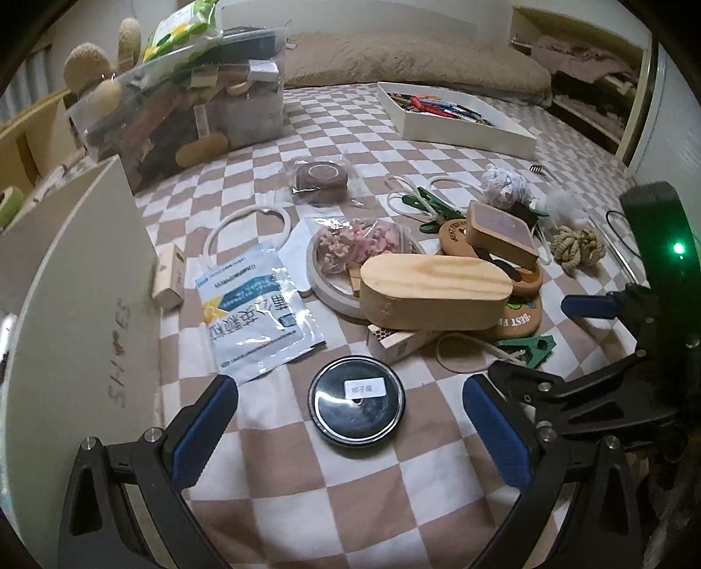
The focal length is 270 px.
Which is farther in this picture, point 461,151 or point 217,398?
point 461,151

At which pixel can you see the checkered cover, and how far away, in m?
(359, 490), 0.110 m

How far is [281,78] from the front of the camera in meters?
0.308

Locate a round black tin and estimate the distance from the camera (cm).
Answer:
(356, 407), 12.3 cm

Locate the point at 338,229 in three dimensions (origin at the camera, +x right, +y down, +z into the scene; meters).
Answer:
(-0.006, -0.051, 0.187)

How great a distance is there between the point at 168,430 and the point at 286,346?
0.095 meters

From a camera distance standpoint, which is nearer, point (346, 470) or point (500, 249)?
point (346, 470)

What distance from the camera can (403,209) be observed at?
24.4cm

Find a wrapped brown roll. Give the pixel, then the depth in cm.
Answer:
(322, 177), 23.3 cm

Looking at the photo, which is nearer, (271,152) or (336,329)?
(336,329)

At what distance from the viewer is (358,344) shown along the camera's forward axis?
162 millimetres

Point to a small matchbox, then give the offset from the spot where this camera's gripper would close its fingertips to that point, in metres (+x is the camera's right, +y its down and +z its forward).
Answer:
(397,342), offset (0.027, -0.012, 0.010)

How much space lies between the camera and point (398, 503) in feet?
0.345

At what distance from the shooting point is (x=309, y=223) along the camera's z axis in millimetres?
223

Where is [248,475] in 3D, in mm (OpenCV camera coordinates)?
(-52, 91, 111)

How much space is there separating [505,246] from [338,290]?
13.1 centimetres

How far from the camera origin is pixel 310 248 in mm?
185

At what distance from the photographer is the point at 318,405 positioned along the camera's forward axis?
12.4 centimetres

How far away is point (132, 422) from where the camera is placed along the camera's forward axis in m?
0.092

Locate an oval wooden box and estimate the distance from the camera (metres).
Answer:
(436, 291), 0.134 metres

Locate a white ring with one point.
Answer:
[248, 226]

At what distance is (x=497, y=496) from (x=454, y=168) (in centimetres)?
36.5

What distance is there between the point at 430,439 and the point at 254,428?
9.5 cm
